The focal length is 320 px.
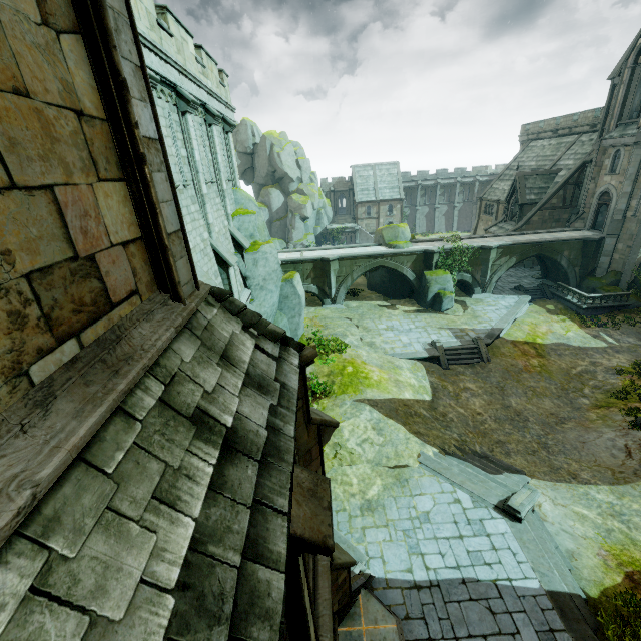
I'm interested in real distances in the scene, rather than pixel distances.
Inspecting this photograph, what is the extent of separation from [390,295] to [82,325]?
1211 inches

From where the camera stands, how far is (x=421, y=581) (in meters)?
10.2

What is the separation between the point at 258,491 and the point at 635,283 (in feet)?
124

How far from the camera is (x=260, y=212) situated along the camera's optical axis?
19.1 metres

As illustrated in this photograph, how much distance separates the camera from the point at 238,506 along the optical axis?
2.49 meters

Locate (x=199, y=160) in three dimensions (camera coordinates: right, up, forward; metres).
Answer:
(-4.58, 6.07, 12.17)

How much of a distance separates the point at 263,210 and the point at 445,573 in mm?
56026

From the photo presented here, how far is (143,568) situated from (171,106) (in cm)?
1283

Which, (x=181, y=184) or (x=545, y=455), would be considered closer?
(x=181, y=184)

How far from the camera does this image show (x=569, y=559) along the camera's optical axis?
11.0 metres

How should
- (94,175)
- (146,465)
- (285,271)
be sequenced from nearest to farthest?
(146,465), (94,175), (285,271)

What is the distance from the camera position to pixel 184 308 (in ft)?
11.9

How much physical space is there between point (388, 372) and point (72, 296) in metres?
19.3

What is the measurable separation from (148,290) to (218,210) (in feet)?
41.6

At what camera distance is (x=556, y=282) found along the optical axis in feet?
106

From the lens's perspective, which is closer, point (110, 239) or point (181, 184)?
point (110, 239)

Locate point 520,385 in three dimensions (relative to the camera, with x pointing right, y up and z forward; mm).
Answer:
(12595, -4072, 20203)

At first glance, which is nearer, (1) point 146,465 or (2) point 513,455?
(1) point 146,465

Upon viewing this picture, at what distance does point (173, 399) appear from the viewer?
8.89 ft

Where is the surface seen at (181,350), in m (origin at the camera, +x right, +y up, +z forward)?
(-1.37, -0.29, 3.16)

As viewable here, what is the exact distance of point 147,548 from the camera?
185 cm

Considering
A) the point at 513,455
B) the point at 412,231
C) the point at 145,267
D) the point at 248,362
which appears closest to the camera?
the point at 145,267

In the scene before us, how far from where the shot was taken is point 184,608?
1.81 meters
